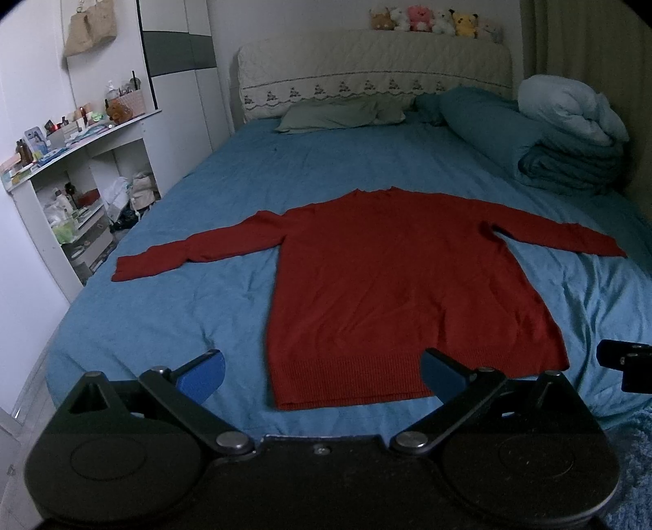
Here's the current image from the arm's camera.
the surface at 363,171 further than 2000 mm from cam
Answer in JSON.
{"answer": false}
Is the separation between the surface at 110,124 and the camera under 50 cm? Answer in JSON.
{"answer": false}
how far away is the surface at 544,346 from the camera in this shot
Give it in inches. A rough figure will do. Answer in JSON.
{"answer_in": 13}
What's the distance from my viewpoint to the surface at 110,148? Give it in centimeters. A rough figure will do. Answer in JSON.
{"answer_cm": 103}
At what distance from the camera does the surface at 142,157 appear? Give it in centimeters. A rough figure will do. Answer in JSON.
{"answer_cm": 115}
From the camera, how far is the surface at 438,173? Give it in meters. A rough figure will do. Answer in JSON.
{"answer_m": 0.86}
